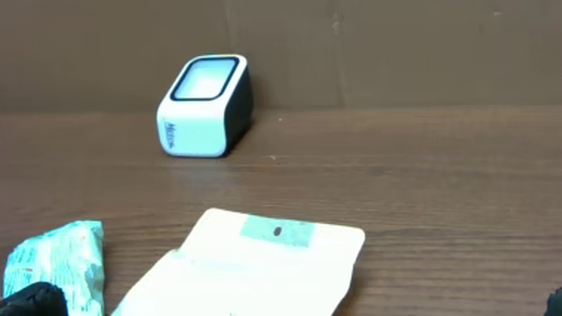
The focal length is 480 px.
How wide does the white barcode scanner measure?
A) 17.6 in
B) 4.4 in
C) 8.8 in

B

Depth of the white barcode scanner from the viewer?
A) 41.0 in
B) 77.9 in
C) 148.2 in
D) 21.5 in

D

